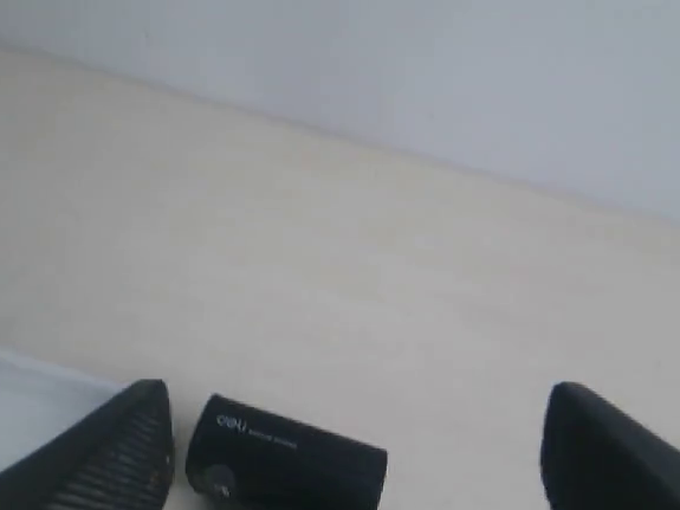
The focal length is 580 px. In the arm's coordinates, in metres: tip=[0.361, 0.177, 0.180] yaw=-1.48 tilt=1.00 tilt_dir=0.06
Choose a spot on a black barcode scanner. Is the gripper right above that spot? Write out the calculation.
Black barcode scanner: pixel (287, 467)
Going straight down, the gripper lands: below the image
Error right in the image ≈ -0.020 m
Error up in the image ≈ 0.038 m
Image right, in the arm's axes = (cos(yaw), sin(yaw)) = (cos(-1.48), sin(-1.48)) = (0.091, -0.996)
Image up, in the arm's axes = (-sin(yaw), cos(yaw)) = (0.996, 0.091)
Move = error right * image right + error up * image up = -0.020 * (0.091, -0.996) + 0.038 * (0.996, 0.091) = (0.036, 0.023) m
Target = tip + move = (0.361, 0.177) + (0.036, 0.023) = (0.397, 0.200) m
Length of the move = sqrt(0.036^2 + 0.023^2) = 0.043 m
Lined up (within 0.02 m)? 0.043 >= 0.02, so no
